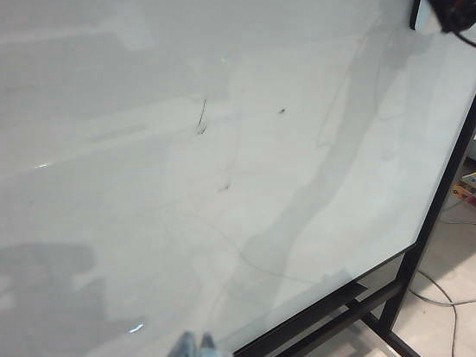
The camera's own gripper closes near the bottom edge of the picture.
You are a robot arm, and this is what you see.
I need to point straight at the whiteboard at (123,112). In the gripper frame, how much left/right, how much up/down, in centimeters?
left: 10.1, then down: 3.9
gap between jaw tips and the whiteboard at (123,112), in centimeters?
32.0
